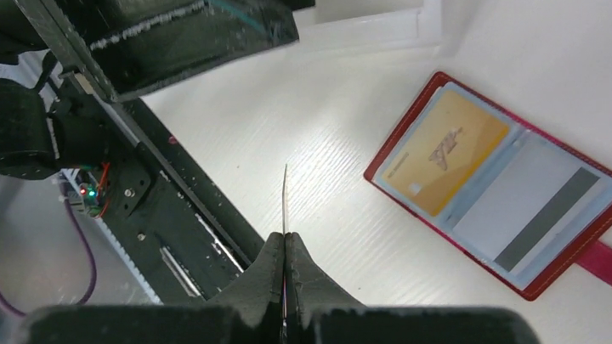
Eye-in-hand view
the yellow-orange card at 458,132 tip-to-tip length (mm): 87
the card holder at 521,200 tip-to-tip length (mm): 158
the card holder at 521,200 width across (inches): 3.9
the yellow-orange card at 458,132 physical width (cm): 5.6
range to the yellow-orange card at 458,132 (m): 0.277
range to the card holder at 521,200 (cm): 26.1
